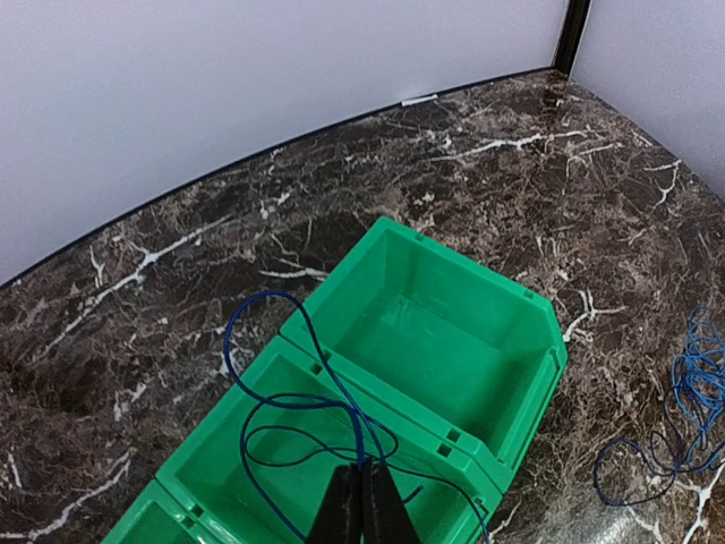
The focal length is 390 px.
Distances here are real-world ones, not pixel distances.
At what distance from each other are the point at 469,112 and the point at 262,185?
1.012 feet

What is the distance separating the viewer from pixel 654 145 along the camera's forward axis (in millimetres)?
476

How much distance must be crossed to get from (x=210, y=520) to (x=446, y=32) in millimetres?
627

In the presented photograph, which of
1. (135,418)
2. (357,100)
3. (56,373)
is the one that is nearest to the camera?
(135,418)

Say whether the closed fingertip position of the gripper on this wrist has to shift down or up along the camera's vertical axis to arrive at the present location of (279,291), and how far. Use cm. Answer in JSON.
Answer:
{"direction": "up", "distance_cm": 3.7}

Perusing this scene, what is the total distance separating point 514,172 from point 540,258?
0.426ft

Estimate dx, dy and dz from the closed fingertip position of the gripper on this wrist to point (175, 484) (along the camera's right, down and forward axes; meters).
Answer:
(-0.105, 0.067, 0.092)

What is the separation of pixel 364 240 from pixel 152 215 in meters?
0.286

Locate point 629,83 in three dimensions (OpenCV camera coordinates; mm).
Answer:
(519, -357, 542)

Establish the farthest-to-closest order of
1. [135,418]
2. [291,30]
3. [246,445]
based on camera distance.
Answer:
[291,30], [135,418], [246,445]

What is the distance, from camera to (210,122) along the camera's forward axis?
16.93 inches

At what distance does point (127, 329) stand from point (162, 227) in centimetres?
12.9

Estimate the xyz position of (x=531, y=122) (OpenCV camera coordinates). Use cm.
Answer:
(25.9, -21.8, 49.4)

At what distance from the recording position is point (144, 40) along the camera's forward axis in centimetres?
31.2

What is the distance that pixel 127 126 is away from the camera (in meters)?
0.371

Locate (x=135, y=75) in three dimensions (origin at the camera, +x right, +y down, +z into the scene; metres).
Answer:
(-0.234, -0.212, 0.335)

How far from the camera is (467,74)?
0.577m

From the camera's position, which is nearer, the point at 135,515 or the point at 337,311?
the point at 135,515

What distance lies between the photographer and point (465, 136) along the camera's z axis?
473 mm

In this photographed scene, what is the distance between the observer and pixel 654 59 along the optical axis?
46.9cm

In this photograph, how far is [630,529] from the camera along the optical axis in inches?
8.20

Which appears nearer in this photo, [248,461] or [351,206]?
[248,461]

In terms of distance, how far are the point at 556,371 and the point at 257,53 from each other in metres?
0.443

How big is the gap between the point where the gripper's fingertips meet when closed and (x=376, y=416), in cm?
12.0

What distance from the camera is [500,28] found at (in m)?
0.527

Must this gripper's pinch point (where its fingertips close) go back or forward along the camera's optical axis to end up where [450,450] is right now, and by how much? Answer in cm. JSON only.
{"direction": "forward", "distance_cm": 10.4}

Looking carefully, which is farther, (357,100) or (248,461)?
(357,100)
